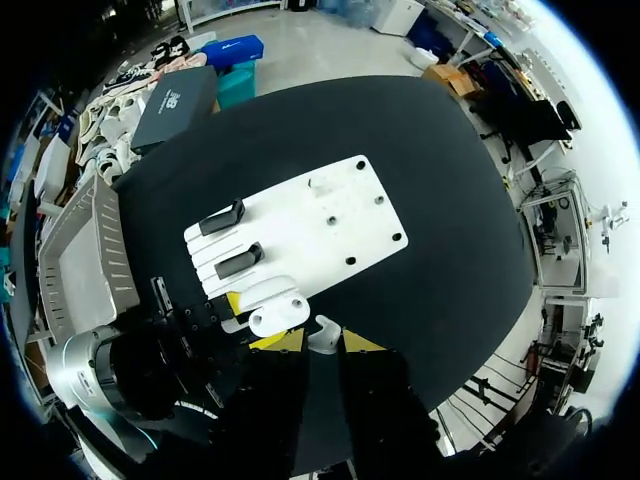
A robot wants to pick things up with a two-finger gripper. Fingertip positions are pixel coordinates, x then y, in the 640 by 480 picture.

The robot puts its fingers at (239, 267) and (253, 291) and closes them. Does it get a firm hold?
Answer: No

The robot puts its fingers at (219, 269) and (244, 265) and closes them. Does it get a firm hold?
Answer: No

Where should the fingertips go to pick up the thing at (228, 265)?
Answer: [[236, 247], [249, 276]]

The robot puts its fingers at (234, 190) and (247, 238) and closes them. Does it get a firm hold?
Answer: Yes

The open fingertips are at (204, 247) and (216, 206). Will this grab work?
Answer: Yes

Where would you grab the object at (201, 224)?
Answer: [[221, 208], [231, 235]]

